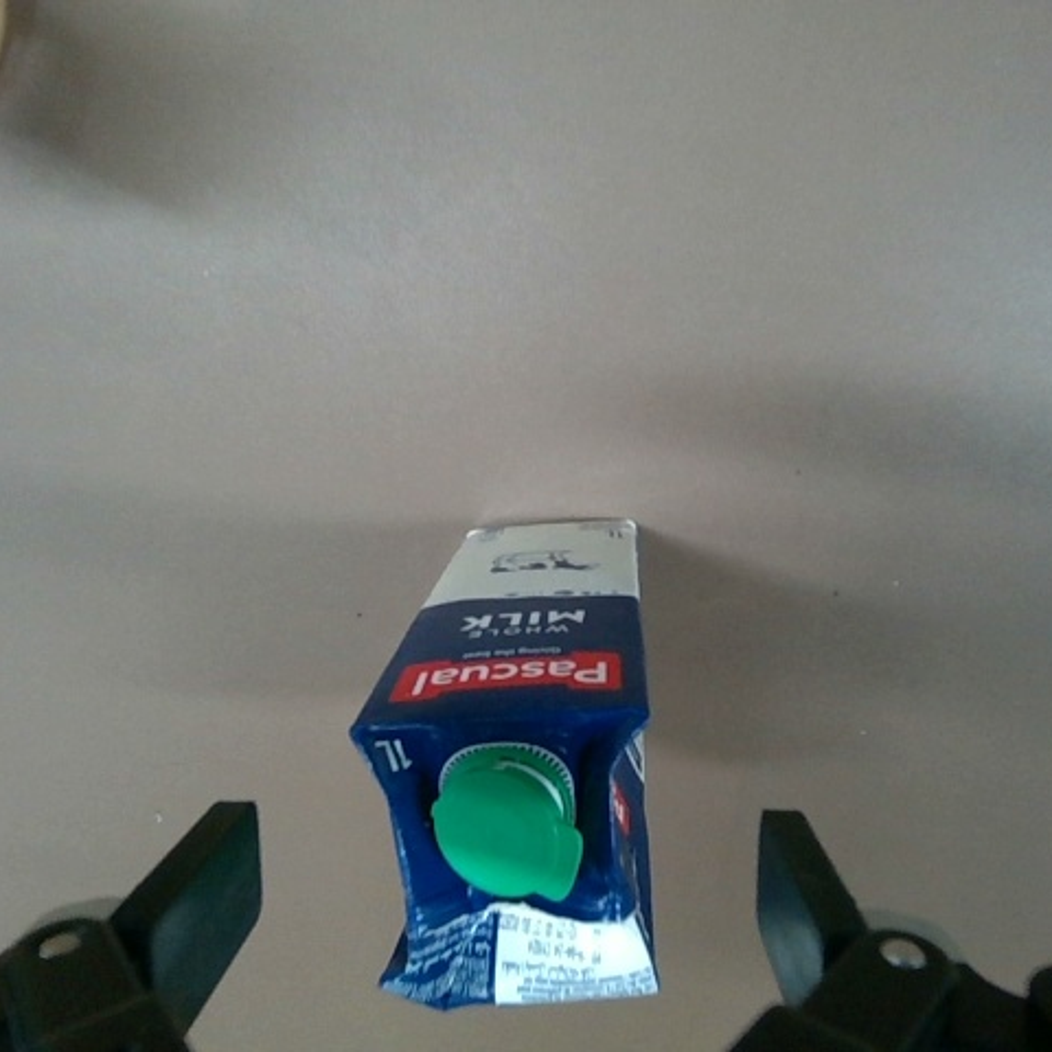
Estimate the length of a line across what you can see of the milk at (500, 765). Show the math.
True span: about 6.2 cm
Opposite edges: (376, 773), (640, 757)
Apparent span = sqrt((640 - 376)^2 + (773 - 757)^2) = 264 px
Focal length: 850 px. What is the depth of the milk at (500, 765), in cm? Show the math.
Distance = focal length * true span / apparent span = 850 * 6.2 / 264 = 20.0 cm
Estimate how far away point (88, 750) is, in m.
0.414
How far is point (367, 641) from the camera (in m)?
0.394
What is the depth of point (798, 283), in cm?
34.9
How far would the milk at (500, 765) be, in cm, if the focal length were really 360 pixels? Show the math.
Distance = focal length * true span / apparent span = 360 * 6.2 / 264 = 8.5 cm
